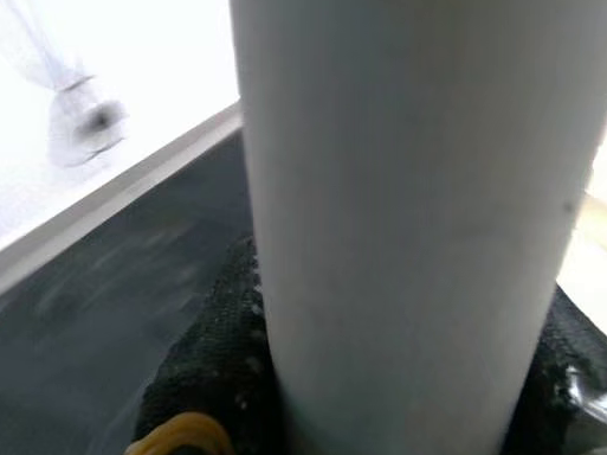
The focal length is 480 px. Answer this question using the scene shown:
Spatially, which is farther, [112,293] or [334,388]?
[112,293]

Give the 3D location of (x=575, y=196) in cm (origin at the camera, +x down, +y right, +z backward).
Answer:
(-0.4, 3.2, -5.5)

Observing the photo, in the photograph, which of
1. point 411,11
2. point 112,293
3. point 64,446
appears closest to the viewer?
point 411,11

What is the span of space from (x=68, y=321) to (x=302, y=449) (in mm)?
284

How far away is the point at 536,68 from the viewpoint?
4.6cm

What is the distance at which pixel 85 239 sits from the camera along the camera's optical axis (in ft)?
1.245

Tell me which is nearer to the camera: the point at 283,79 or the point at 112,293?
the point at 283,79

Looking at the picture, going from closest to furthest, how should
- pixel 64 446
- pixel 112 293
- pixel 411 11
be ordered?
1. pixel 411 11
2. pixel 64 446
3. pixel 112 293

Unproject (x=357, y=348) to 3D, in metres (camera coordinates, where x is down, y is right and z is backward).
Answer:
(0.013, 0.006, -0.052)

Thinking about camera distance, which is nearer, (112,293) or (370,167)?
(370,167)

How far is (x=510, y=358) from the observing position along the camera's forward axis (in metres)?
0.054

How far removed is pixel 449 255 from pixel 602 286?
0.817 feet

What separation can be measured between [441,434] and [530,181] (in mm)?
31

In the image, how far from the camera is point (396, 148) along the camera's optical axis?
5.0 cm

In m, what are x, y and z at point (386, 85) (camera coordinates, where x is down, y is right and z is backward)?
(-0.014, 0.008, -0.048)

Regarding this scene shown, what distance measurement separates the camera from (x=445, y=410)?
0.180ft

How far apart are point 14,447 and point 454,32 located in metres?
0.274

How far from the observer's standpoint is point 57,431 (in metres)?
0.243

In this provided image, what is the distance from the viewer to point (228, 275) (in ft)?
0.239

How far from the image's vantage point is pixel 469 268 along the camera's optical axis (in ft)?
0.176

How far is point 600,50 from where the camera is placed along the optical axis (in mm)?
47

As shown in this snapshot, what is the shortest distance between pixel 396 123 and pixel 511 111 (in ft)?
0.039
